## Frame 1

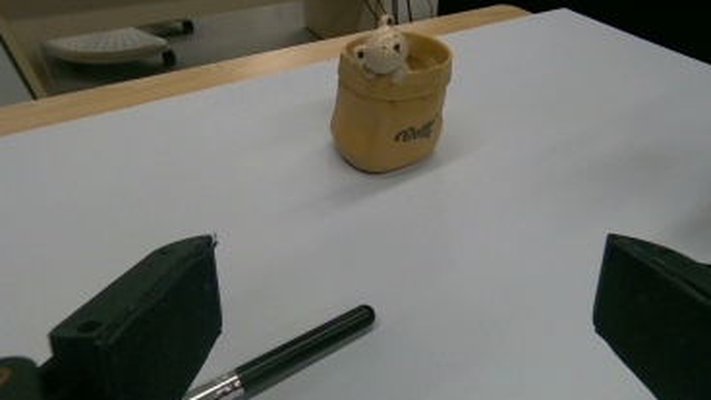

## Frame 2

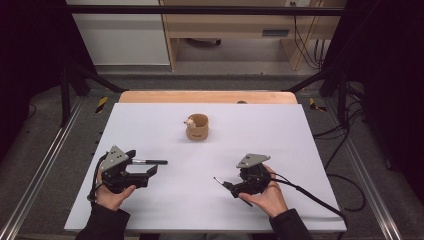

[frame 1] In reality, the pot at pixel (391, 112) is 76 millimetres wide.
